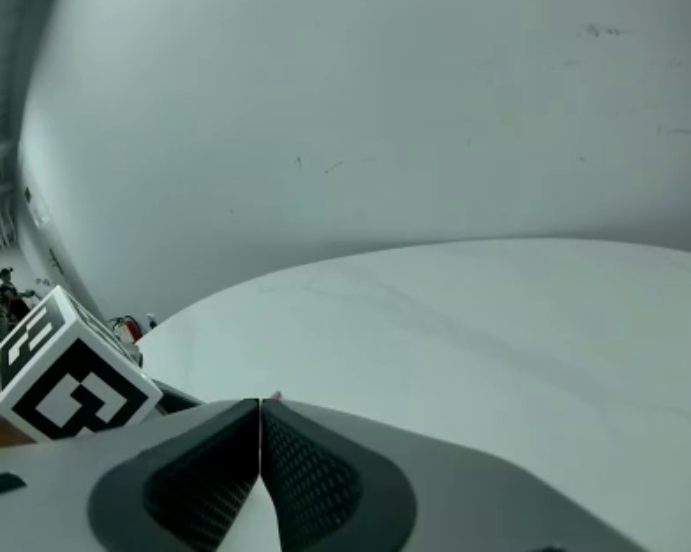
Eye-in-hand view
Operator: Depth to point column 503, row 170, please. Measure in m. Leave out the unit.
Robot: 0.419
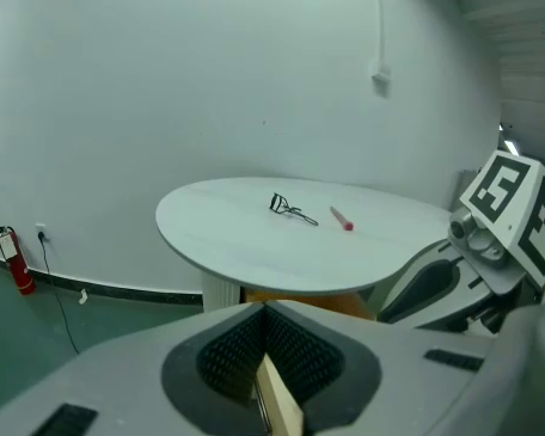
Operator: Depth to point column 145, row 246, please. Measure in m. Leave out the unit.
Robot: 0.747
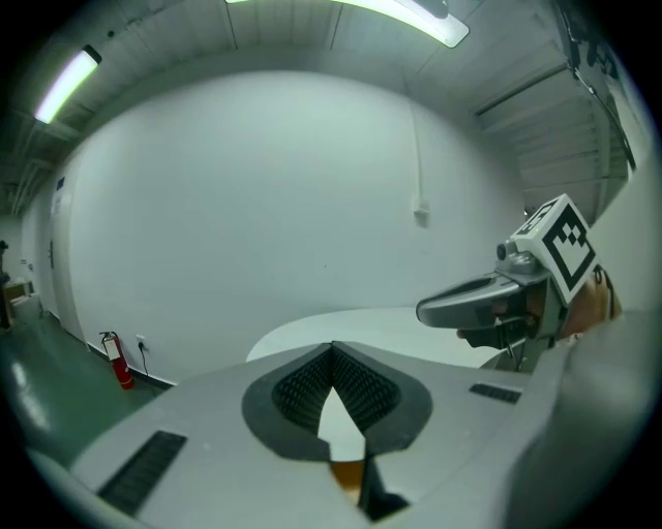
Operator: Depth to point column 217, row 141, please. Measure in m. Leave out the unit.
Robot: 0.569
